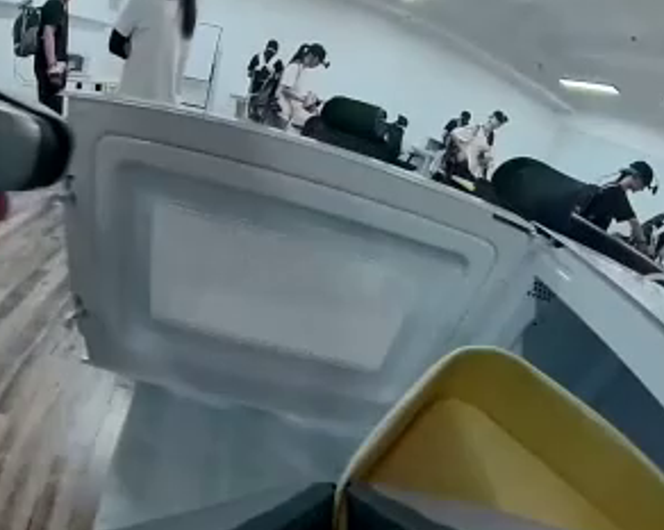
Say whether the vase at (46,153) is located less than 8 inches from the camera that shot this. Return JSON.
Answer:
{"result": null}
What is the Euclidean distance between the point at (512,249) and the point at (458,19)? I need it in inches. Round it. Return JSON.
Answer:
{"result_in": 258}
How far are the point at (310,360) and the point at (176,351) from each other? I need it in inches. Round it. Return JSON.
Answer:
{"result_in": 5}
